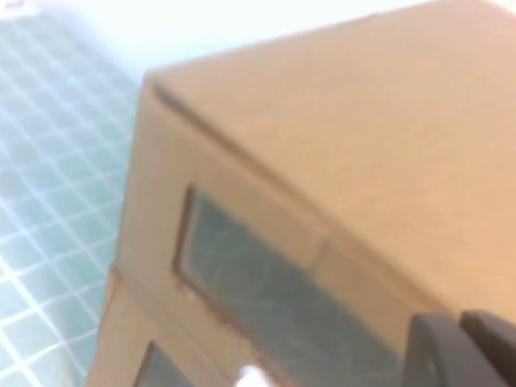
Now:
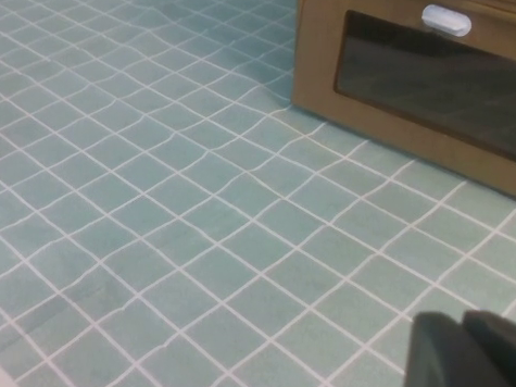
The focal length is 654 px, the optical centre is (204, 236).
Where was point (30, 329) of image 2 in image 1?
out of view
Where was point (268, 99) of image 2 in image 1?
[63, 371]
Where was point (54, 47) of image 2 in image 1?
out of view
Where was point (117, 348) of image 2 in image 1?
out of view
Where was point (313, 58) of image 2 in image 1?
[112, 360]
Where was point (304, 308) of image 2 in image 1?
out of view
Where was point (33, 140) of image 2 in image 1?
out of view
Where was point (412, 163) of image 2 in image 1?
out of view
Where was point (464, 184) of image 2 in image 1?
out of view
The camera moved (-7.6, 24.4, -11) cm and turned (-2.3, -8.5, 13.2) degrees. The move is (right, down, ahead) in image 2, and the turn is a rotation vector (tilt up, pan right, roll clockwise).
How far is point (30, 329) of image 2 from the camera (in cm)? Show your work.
In image 1: out of view, so can't triangulate
Depth ≈ 46.1 cm
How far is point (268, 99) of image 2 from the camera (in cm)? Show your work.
In image 1: (63, 371)
Lens distortion: small
Corrected for the turn = (63, 371) rotated by (2.3, 8.5, -13.2) degrees = (192, 359)
Parallax in y = 359 - 99 = 260 px
Pixels from centre = 359 - 236 = 123 px
Depth = (focal length × move down - pixels from centre × move ahead) / parallax = (654 × 24.4 - 123 × (-11)) / 260 = (15957.6 - (-1353)) / 260 = 17310.6 / 260 = 66.6 cm
